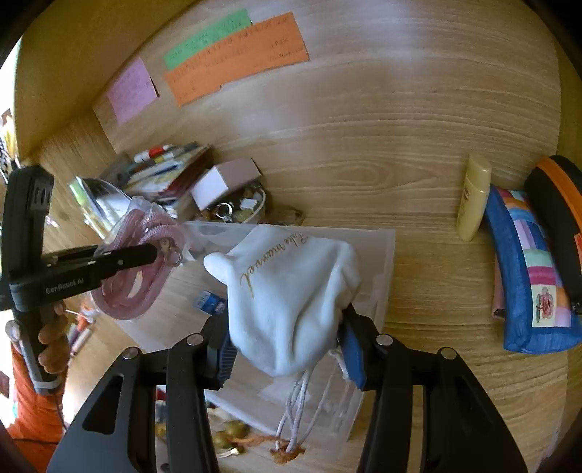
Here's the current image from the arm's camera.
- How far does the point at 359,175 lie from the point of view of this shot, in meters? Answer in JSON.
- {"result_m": 0.264}
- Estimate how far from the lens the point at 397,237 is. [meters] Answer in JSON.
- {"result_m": 0.255}
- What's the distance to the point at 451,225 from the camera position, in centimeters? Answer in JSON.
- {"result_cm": 23.6}
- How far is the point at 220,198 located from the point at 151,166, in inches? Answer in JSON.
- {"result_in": 5.7}
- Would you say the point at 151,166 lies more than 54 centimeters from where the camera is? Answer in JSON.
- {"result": false}
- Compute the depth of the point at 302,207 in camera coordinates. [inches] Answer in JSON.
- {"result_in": 13.1}
